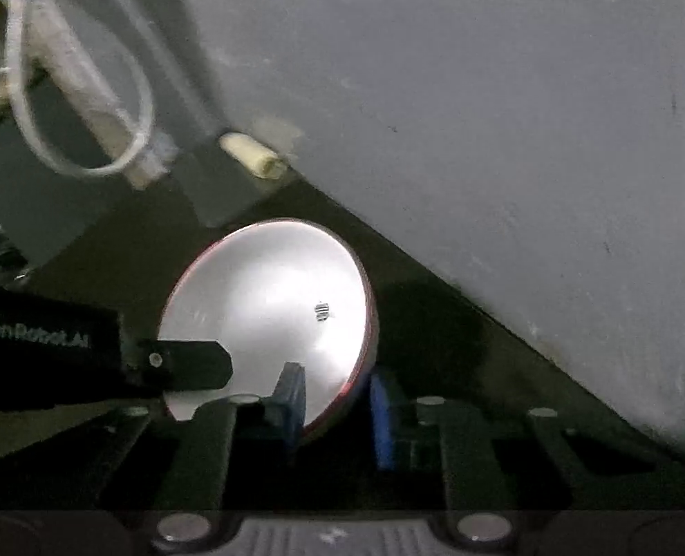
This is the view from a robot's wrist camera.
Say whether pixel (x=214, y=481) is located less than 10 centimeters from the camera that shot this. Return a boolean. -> true
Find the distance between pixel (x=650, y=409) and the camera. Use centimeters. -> about 13.3 centimeters
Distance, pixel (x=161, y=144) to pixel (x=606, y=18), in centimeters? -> about 52.6 centimeters
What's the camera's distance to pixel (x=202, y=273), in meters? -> about 0.186 meters
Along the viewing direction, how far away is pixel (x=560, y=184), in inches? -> about 4.3 inches
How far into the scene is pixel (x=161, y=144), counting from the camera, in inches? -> about 20.5 inches
